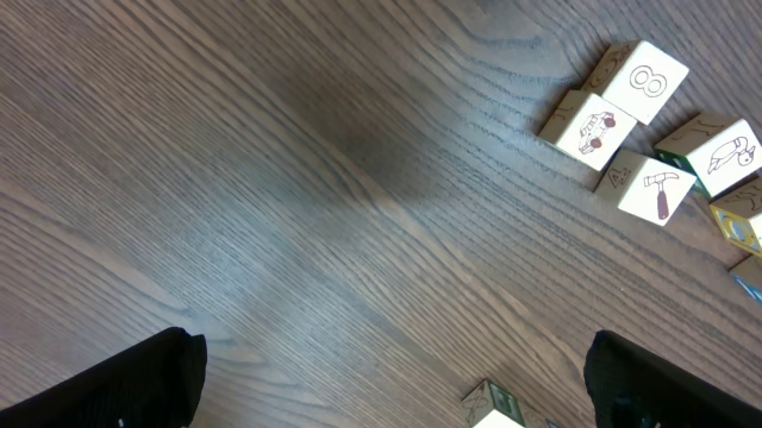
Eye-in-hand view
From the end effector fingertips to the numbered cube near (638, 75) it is 18.5 cm.
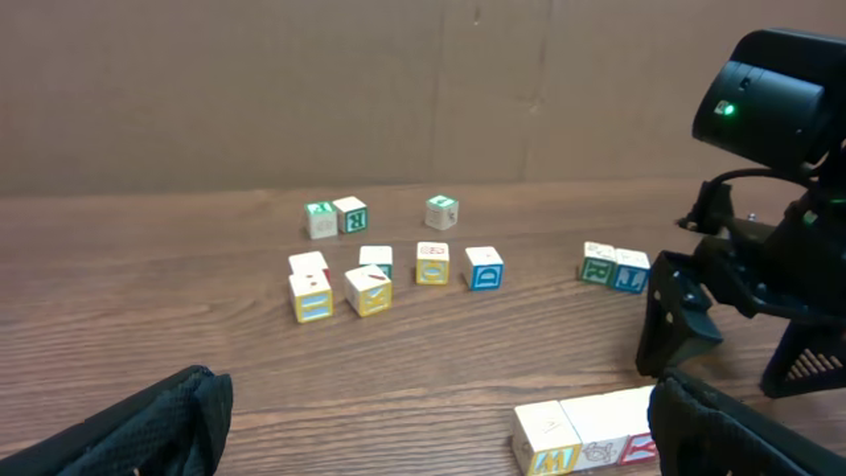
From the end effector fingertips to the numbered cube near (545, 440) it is 18.5 cm.
